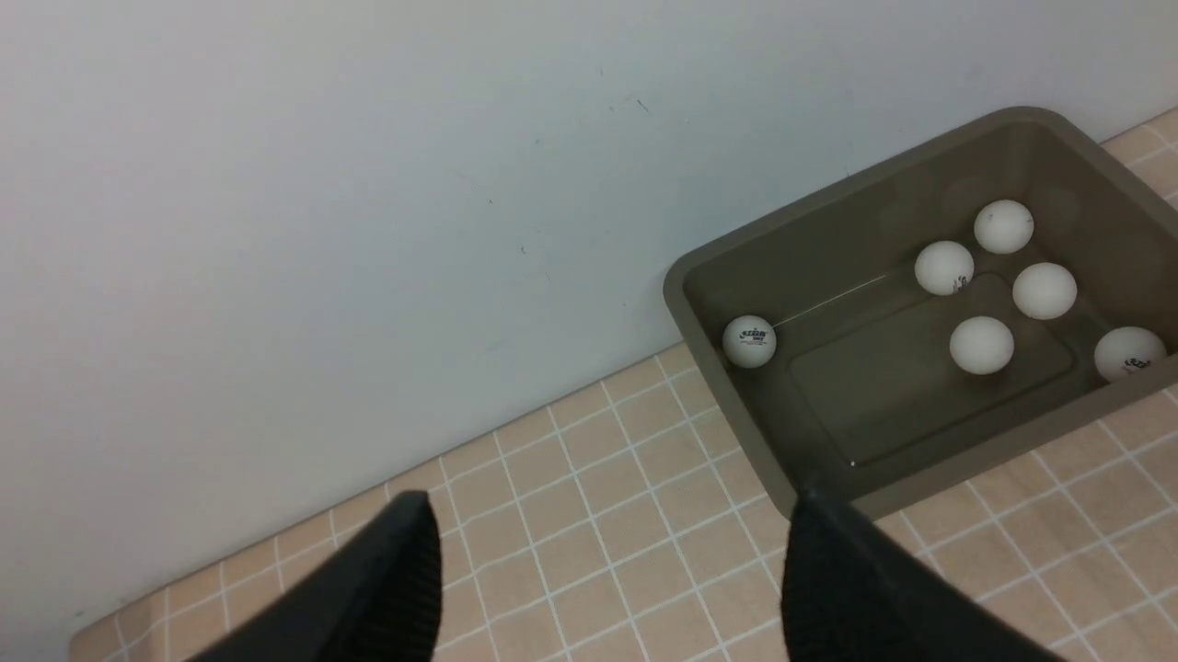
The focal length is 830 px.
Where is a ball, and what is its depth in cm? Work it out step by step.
Position in the image: (983, 338)
Edge pixels: (981, 316), (981, 374)
Apparent span = 374 - 316 = 58 px
Actual span ≈ 4.0 cm
Depth = focal length × actual span / apparent span = 830 × 4.0 / 58 = 57.2 cm
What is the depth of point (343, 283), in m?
0.510
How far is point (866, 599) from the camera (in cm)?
8.8
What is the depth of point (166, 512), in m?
0.615
